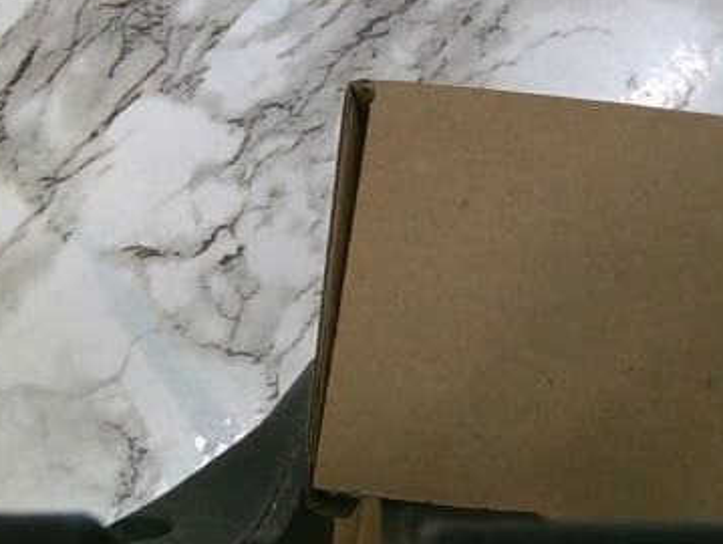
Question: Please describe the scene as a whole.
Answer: A plain brown cardboard box occupies the right side of the view and extends beyond the edge of the photo. Behind it is a glossy white surface with grey and brown marble-like veining. Dark parts, apparently belonging to the gripper, are visible along the bottom.

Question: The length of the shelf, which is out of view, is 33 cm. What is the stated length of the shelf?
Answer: The stated length of the shelf is 33 cm.

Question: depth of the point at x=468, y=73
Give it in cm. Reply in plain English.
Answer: Around 19.0 centimeters.

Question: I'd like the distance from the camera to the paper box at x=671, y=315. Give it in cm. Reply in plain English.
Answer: The camera is 8.3 centimeters from the paper box at x=671, y=315.

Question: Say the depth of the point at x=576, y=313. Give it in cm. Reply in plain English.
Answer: 8.5 centimeters.

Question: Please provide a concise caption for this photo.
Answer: A brown cardboard box against a marble-patterned surface, seen from a gripper-mounted camera.

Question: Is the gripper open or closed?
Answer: It appears to be open.

